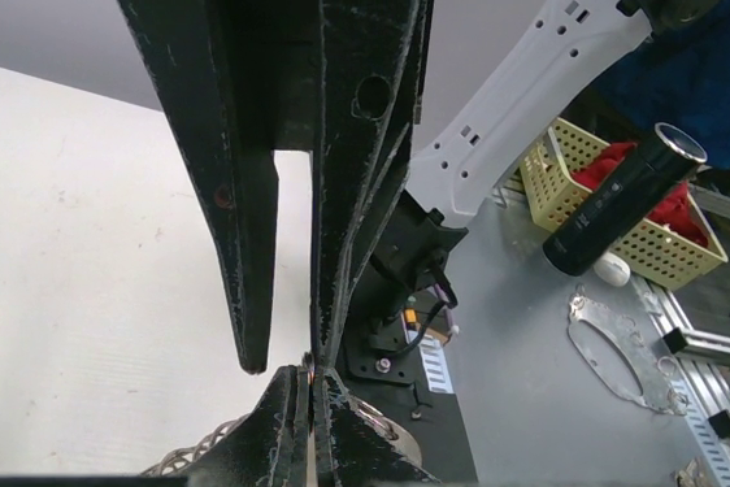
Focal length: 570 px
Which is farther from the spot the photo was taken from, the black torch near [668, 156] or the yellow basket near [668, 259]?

yellow basket

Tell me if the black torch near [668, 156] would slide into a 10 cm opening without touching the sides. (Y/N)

Y

